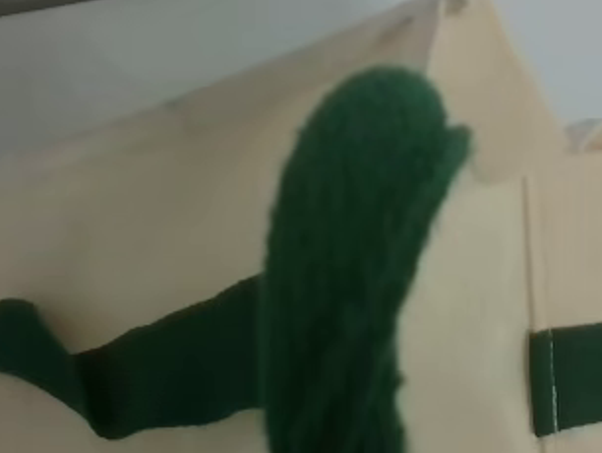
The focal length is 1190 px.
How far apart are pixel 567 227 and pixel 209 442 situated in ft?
0.586

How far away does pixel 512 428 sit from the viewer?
472 millimetres

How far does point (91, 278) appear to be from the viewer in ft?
1.529

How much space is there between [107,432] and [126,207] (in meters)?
0.089

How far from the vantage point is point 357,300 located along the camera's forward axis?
10.1 centimetres

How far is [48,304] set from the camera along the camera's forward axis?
46.6cm

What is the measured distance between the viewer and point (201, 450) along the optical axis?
0.444 meters

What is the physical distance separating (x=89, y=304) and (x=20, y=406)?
0.153 ft

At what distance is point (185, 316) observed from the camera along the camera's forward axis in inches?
17.66

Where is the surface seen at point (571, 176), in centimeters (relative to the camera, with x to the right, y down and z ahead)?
(11.7, -2.2, 51.5)

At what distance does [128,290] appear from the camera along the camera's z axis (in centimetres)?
46.2

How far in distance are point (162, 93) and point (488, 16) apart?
148 mm

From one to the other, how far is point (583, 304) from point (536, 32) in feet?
0.432

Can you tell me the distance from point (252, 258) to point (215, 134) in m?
0.056

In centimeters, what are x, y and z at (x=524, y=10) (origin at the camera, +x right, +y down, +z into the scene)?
(10.2, -9.8, 55.2)

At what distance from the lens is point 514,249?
0.492m

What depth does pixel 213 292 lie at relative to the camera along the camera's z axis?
457 mm

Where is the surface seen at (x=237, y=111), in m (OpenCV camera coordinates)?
(-0.026, -0.047, 0.489)
